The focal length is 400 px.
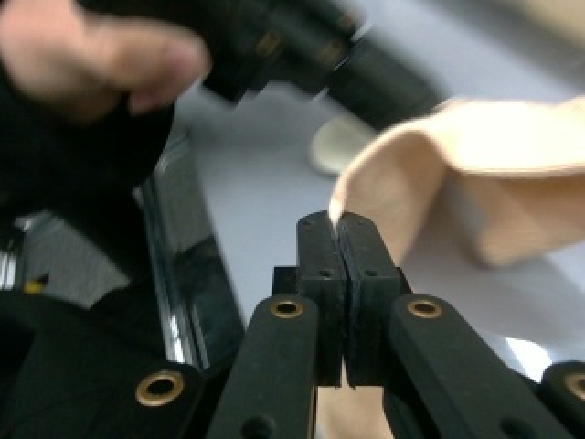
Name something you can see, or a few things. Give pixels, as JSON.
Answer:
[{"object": "cloth", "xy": [534, 174]}]

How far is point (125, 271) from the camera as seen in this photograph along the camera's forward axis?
46.2 centimetres

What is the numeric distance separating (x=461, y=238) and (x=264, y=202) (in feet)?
0.278

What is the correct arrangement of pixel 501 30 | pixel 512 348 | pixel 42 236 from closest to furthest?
pixel 512 348 → pixel 501 30 → pixel 42 236

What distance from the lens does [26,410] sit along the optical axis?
16.0 centimetres

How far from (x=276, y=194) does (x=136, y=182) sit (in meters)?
0.077

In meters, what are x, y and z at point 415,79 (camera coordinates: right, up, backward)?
(0.044, 0.049, -0.139)

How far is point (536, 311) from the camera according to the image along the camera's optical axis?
0.118 m

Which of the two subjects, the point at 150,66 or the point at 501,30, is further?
the point at 501,30

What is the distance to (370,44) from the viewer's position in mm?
140

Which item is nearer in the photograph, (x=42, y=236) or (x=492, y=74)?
(x=492, y=74)

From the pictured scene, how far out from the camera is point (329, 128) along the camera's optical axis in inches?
7.26

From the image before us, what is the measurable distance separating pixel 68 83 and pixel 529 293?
17.0 cm

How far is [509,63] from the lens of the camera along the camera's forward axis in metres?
0.174

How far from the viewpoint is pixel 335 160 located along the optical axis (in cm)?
17.3

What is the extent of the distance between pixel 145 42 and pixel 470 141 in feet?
0.300

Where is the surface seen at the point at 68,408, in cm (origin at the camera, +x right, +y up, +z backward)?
(-8.9, -7.6, -15.9)

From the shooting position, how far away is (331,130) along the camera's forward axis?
0.184 metres
